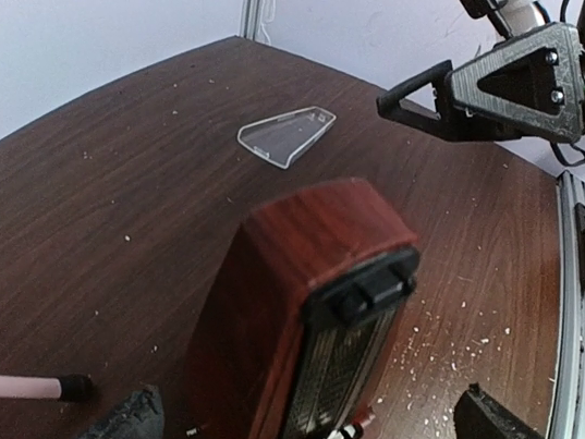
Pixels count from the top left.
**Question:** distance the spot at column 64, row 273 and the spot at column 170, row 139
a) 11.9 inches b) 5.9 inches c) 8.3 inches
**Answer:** c) 8.3 inches

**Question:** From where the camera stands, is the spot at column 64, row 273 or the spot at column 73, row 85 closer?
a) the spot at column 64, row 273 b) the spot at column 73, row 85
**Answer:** a) the spot at column 64, row 273

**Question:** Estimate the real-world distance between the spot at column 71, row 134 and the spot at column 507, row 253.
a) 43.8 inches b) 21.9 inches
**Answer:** b) 21.9 inches

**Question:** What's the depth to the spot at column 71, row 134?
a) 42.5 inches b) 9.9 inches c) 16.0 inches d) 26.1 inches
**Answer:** c) 16.0 inches

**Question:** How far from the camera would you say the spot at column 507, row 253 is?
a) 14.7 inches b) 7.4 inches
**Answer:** a) 14.7 inches

